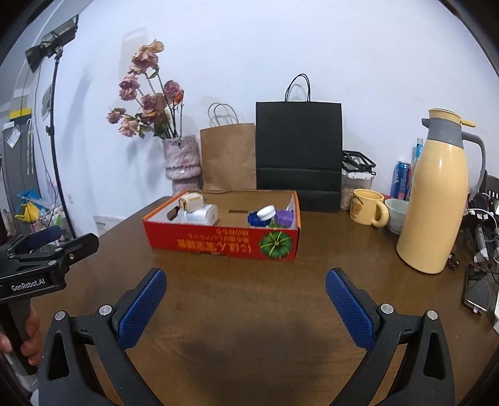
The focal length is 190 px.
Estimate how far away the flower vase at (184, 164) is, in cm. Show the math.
Physical span ≈ 12.2 cm
Edge pixels: (165, 168), (200, 162)
Span in the image = √((200 - 165)² + (168 - 162)²) = 36 px
Distance = focal length × physical span / span in the image = 190 × 12.2 / 36 = 64.4 cm
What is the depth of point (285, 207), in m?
0.53
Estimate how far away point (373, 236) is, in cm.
39.3
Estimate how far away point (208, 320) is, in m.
0.23
